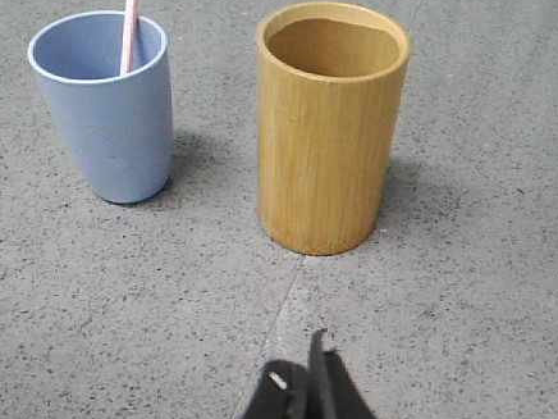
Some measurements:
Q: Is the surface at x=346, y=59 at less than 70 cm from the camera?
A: yes
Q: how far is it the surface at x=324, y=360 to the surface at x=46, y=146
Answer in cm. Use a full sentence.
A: distance from the surface at x=324, y=360 to the surface at x=46, y=146 is roughly 41.4 cm
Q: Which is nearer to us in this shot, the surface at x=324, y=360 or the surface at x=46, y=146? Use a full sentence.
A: Of the surface at x=324, y=360 and the surface at x=46, y=146, the one in front from the camera's view is the surface at x=324, y=360.
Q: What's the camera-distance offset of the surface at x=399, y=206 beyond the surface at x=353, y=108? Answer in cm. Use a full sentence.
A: Relative to the camera, the surface at x=399, y=206 is deeper than the surface at x=353, y=108 by 11.2 cm.
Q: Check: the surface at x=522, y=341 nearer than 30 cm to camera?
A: no
